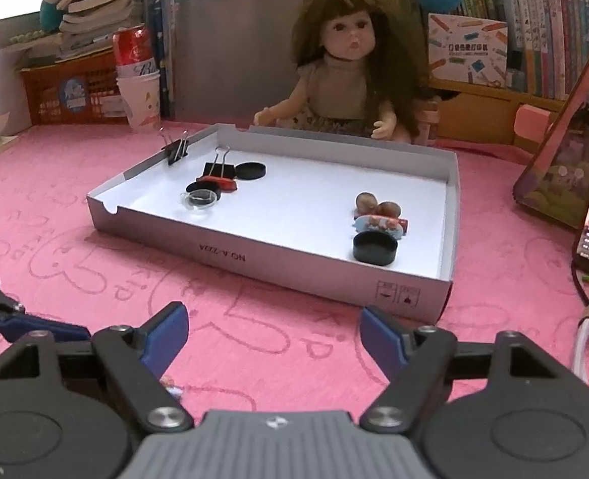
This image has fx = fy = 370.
Input: What's the z-distance of the spot at x=38, y=24 from the camera? Reply in plain English.
Output: That's 65.4 cm.
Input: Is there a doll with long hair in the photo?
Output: Yes, a doll with long hair is at the back of the table.
Input: closer one? the grey tray seen at x=231, y=253 / the spot at x=310, y=9
Reply in plain English.
Output: Should be the grey tray seen at x=231, y=253.
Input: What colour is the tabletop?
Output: The tabletop is pink.
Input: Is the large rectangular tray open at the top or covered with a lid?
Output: The tray is open at the top.
Input: Which has the larger distance to the camera, the spot at x=418, y=312 or the spot at x=384, y=139? Reply in plain English.
Output: It would be the spot at x=384, y=139.
Input: What depth does the camera see the doll seen at x=344, y=73 at? Reply in plain English.
Output: It's about 43.3 cm away.
